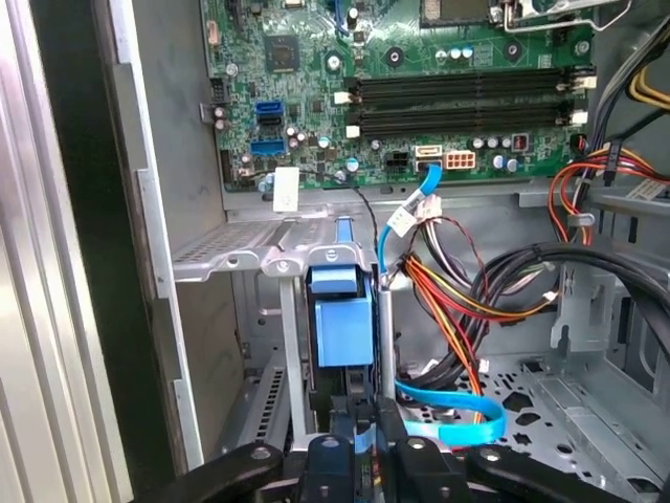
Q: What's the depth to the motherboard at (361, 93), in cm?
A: 26.1
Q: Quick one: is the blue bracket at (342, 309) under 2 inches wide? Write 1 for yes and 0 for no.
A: 1
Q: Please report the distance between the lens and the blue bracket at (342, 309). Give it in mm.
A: 156
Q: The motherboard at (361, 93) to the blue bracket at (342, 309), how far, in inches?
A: 6.4
